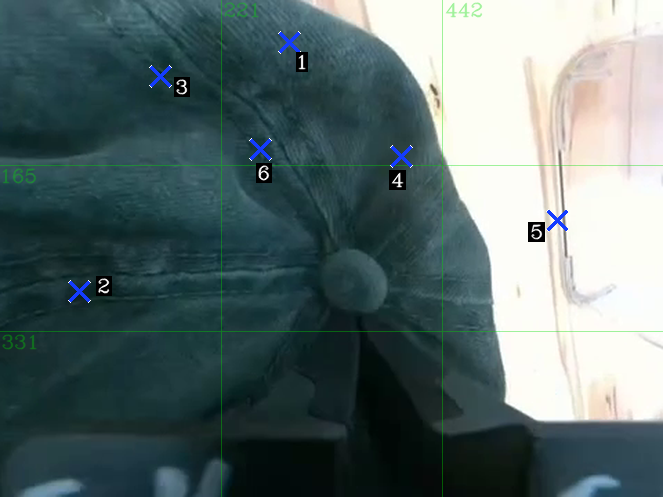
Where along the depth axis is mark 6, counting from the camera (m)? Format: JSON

{"result_m": 0.117}

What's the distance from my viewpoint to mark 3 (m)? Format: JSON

{"result_m": 0.110}

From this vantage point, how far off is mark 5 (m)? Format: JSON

{"result_m": 0.252}

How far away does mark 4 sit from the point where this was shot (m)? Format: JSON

{"result_m": 0.123}

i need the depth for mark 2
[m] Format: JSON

{"result_m": 0.109}

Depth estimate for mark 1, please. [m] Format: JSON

{"result_m": 0.110}

